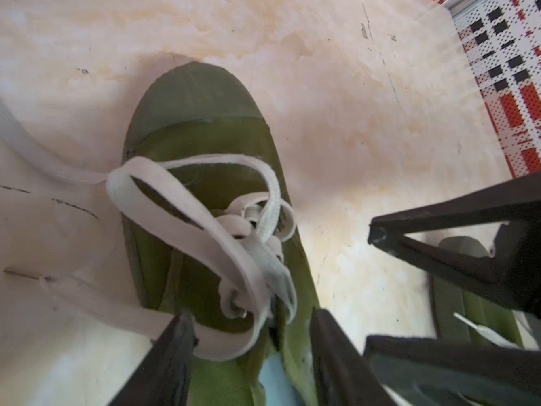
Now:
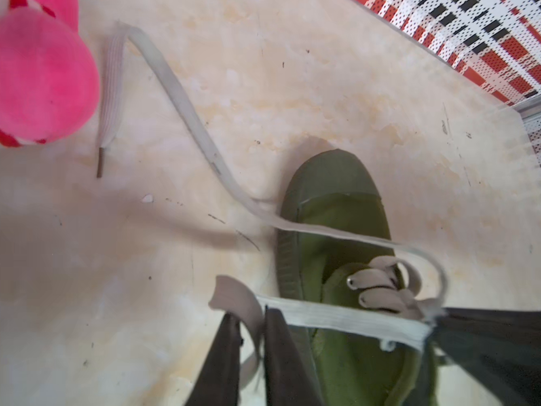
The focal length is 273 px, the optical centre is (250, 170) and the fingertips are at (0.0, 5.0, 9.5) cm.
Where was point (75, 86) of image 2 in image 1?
out of view
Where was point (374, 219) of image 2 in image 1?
[256, 147]
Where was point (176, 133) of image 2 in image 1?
out of view
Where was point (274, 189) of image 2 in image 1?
[115, 133]
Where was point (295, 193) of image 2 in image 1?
[129, 131]
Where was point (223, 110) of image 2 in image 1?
[13, 30]
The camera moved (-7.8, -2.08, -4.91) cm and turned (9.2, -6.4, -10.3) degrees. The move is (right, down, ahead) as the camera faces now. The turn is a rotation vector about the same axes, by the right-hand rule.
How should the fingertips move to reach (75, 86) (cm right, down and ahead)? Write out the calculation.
In image 1: out of view, so can't triangulate
Depth by eye ≈ 9.6 cm
Right of the camera ≈ -6.2 cm
Down from the camera ≈ -2.8 cm
Offset = (right, down, depth) - fingertips = (-6.2, -2.8, 9.6) - (0.0, 5.0, 9.5) = (-6.2, -7.8, 0.1) cm
If I closed now, would that point be between the fingertips? no
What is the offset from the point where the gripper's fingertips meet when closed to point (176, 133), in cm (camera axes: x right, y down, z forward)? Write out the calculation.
In image 1: out of view, so can't triangulate
Depth by eye ≈ 19.6 cm
Right of the camera ≈ -5.3 cm
Down from the camera ≈ -2.5 cm
Offset = (right, down, depth) - fingertips = (-5.3, -2.5, 19.6) - (0.0, 5.0, 9.5) = (-5.3, -7.5, 10.1) cm
If I closed now, would that point be between the fingertips? no
